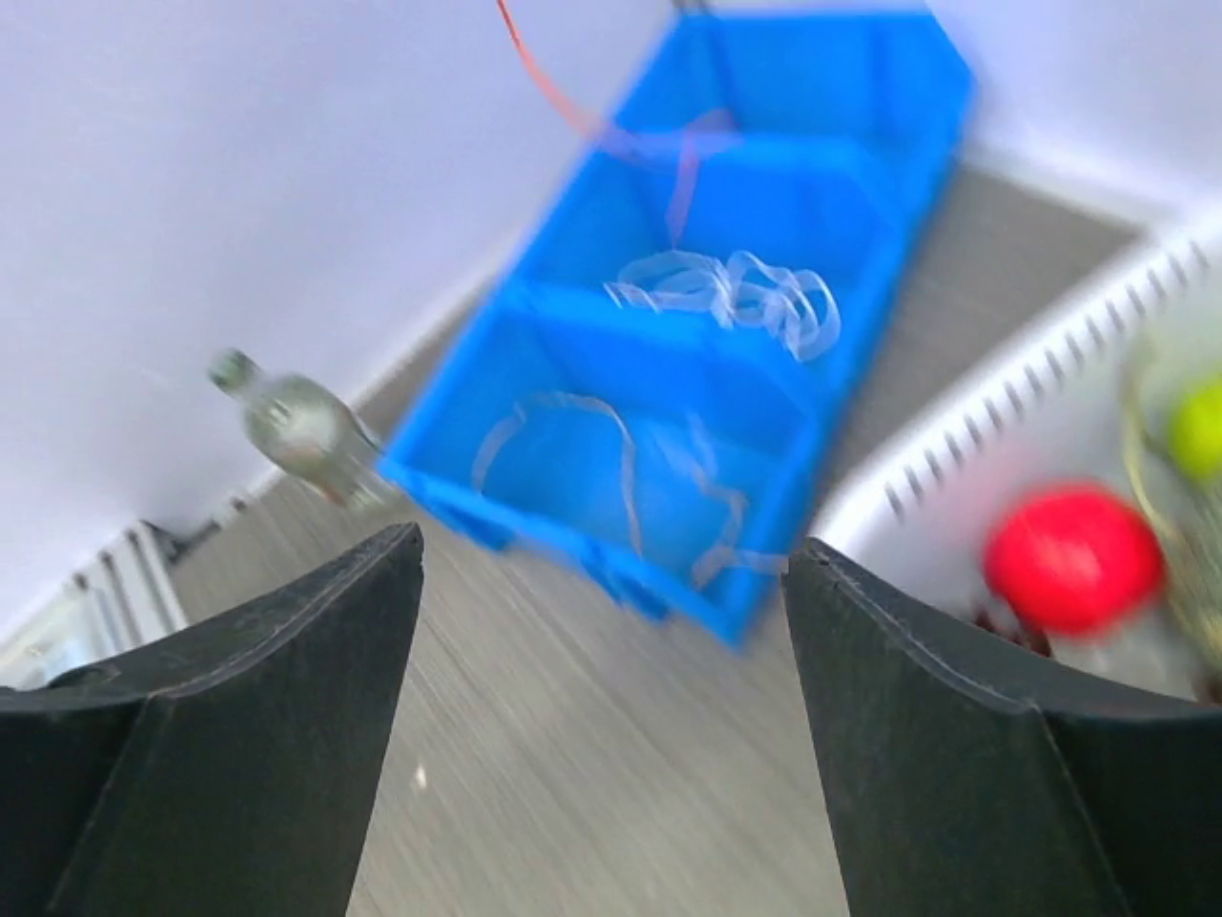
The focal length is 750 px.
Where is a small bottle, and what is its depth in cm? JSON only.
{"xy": [298, 425], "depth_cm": 51.5}
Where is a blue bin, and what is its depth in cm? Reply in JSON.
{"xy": [846, 106], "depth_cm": 60.2}
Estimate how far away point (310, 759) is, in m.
0.097
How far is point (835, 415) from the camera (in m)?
0.464
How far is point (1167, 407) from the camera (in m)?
0.391
